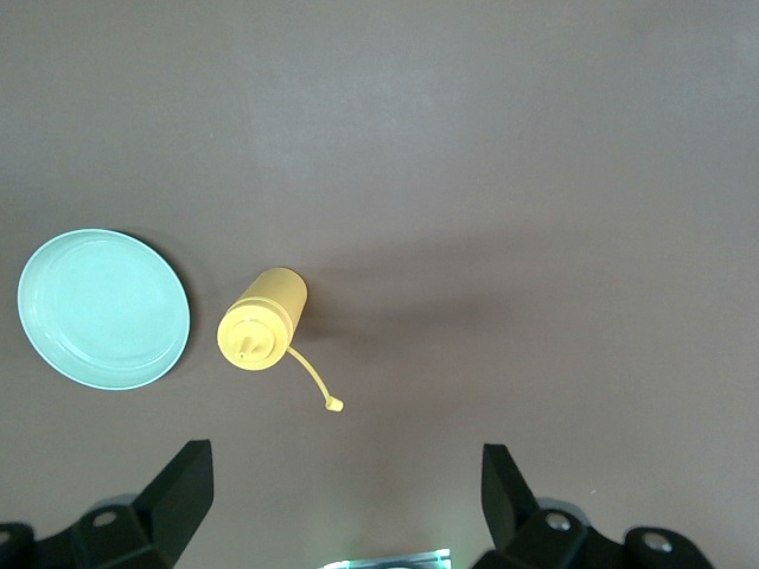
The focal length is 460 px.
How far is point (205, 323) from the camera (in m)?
0.571
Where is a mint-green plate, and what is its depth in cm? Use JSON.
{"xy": [103, 308], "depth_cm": 55.6}
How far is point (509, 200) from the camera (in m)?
0.542
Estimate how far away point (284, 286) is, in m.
0.487
